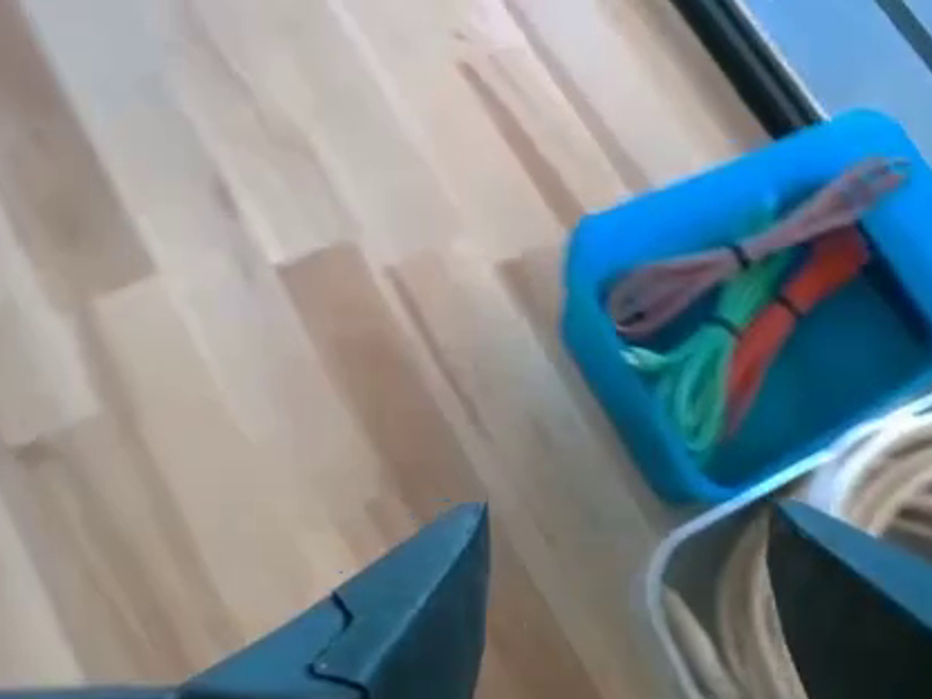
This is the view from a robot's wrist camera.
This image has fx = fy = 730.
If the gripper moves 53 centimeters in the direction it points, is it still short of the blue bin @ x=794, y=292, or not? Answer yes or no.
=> no
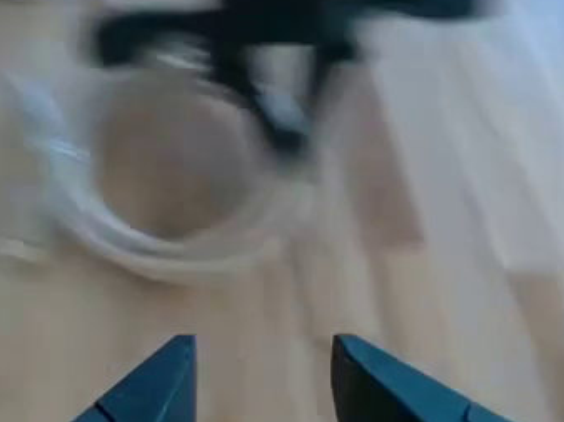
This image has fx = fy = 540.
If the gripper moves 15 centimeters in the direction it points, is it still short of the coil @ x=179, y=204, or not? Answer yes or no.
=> yes
